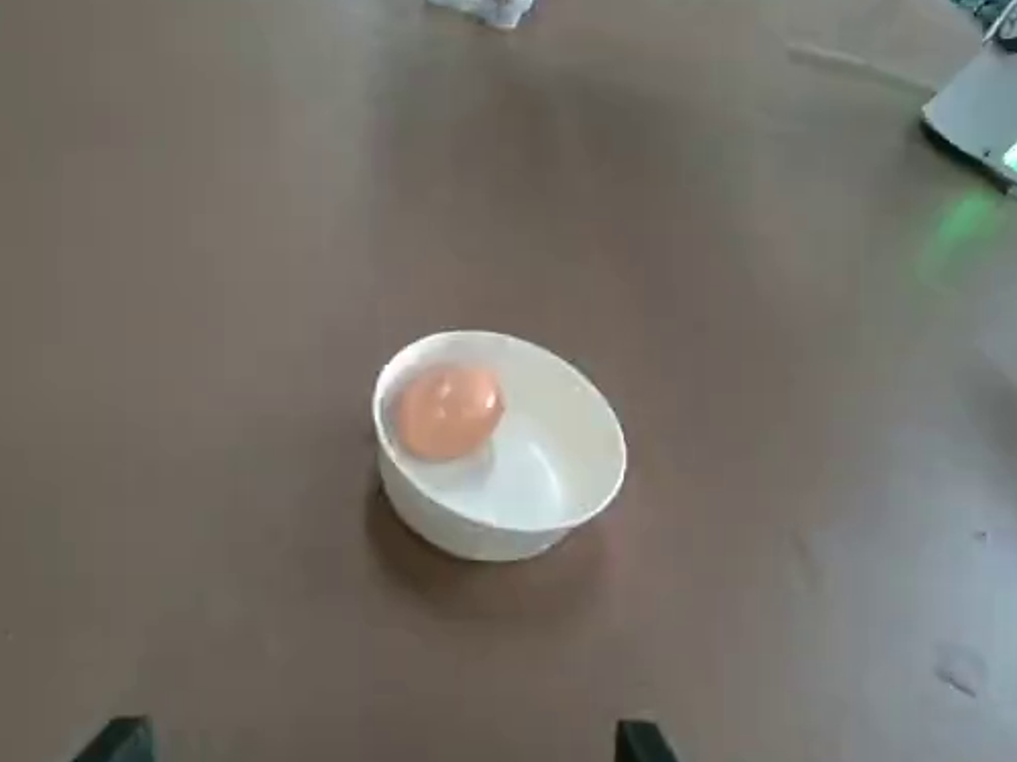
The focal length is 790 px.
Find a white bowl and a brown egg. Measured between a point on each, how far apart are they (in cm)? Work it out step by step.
White bowl: at (547, 471), depth ≈ 39.9 cm
Brown egg: at (453, 406), depth ≈ 37.4 cm
Difference across the image ≈ 5.7 cm
Depth difference = 39.9 - 37.4 = 2.5 cm
Straight-line distance = √(difference across the image² + depth difference²) = √(5.7² + 2.5²) = 6.2 cm
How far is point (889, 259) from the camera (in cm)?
65.1
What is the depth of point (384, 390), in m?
0.37
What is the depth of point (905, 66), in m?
0.97
